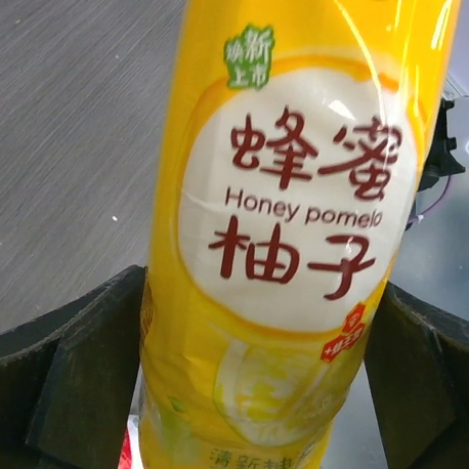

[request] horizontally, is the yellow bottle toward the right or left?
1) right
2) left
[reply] 1)
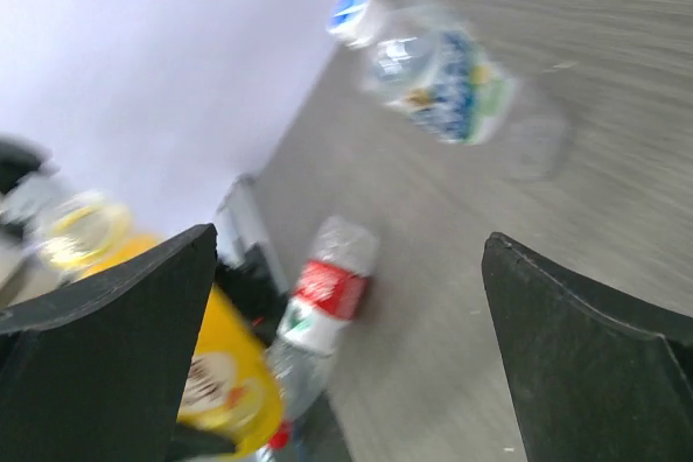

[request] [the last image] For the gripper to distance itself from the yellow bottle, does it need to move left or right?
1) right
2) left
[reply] 1)
